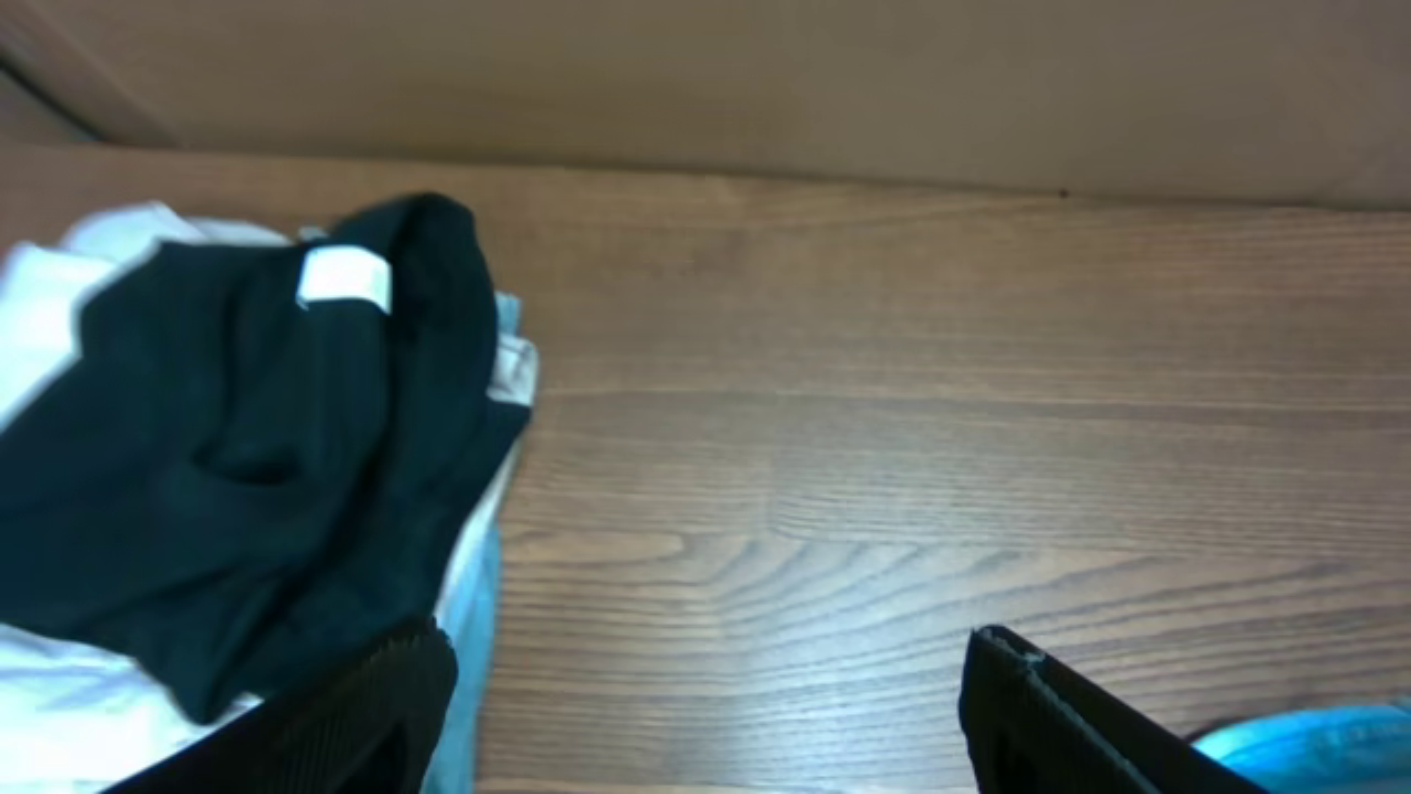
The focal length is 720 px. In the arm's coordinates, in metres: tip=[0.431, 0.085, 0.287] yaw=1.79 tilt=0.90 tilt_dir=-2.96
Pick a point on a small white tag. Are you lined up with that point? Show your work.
Small white tag: pixel (345, 272)
Spot straight below the gripper: (678, 712)
Gap right in the image ≈ -0.140 m
Gap up in the image ≈ 0.158 m
Image right, in the arm's axes = (cos(yaw), sin(yaw)) = (cos(1.79), sin(1.79)) = (-0.217, 0.976)
Image up, in the arm's axes = (-sin(yaw), cos(yaw)) = (-0.976, -0.217)
Move = gap right × image right + gap up × image up = -0.140 × (-0.217, 0.976) + 0.158 × (-0.976, -0.217) = (-0.124, -0.171) m
Target = tip + move = (0.431, 0.085) + (-0.124, -0.171) = (0.307, -0.086) m
Length of the move = √((-0.124)² + (-0.171)²) = 0.211 m
Lined up (within 0.02 m)? 0.211 ≥ 0.02, so no
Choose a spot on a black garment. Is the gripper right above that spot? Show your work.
Black garment: pixel (252, 459)
Spot straight below the gripper: (678, 712)
Gap right in the image ≈ -0.148 m
Gap up in the image ≈ 0.073 m
Image right, in the arm's axes = (cos(yaw), sin(yaw)) = (cos(1.79), sin(1.79)) = (-0.217, 0.976)
Image up, in the arm's axes = (-sin(yaw), cos(yaw)) = (-0.976, -0.217)
Move = gap right × image right + gap up × image up = -0.148 × (-0.217, 0.976) + 0.073 × (-0.976, -0.217) = (-0.039, -0.160) m
Target = tip + move = (0.431, 0.085) + (-0.039, -0.160) = (0.392, -0.075) m
Length of the move = √((-0.039)² + (-0.160)²) = 0.165 m
Lined up (within 0.02 m)? 0.165 ≥ 0.02, so no
